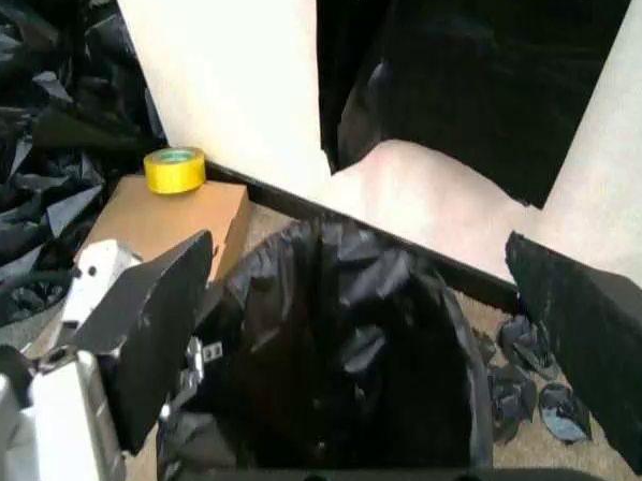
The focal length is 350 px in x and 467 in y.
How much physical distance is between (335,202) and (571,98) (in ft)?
1.38

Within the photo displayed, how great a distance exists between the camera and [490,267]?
1.958ft

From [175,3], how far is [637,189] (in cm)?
70.0

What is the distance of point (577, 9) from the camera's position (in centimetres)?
30.3

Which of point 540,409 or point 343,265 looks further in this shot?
point 540,409

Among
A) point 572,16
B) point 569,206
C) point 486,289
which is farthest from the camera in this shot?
point 486,289

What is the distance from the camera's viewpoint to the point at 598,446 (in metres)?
0.50

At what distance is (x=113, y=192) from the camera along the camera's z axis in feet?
2.56

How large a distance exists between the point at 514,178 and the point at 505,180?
12 millimetres

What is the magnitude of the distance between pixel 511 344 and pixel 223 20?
62.6 centimetres

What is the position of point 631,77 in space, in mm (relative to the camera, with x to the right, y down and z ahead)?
(316, -124, 348)

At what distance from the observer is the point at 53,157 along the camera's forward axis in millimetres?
687

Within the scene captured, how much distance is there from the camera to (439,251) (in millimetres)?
633

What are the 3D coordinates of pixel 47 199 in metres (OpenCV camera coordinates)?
(-0.545, -0.062, 0.687)

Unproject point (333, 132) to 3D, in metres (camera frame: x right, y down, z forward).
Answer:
(0.016, -0.108, 0.464)

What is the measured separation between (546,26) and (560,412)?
432mm

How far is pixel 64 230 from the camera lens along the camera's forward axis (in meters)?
0.71

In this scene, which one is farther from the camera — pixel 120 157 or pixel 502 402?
pixel 120 157

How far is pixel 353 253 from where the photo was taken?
0.36 m

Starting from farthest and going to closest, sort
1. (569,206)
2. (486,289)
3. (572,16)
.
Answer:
(486,289), (569,206), (572,16)

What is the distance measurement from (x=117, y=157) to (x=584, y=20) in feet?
2.78

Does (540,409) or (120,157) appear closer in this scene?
(540,409)

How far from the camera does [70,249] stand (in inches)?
28.65
